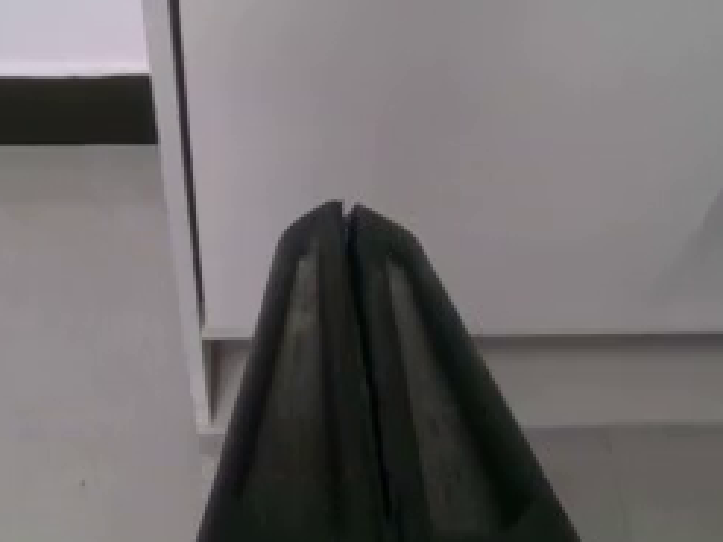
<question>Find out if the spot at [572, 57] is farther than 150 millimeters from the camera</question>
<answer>yes</answer>
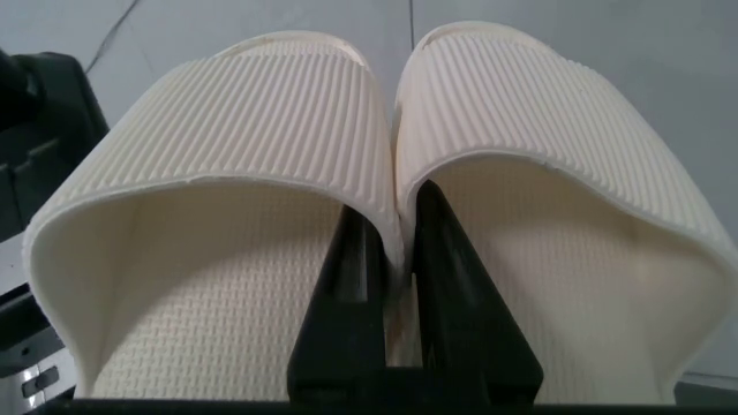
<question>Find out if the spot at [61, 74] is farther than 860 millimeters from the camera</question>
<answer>no</answer>
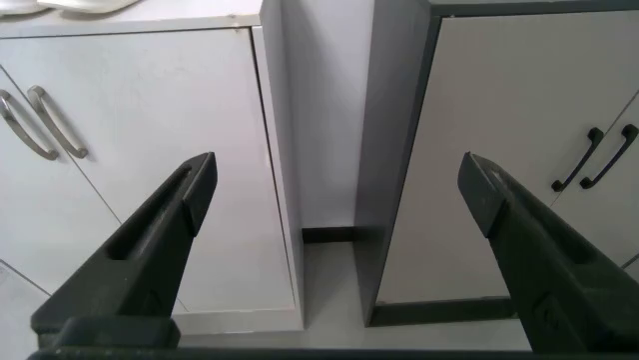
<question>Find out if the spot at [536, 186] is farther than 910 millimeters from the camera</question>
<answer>no</answer>
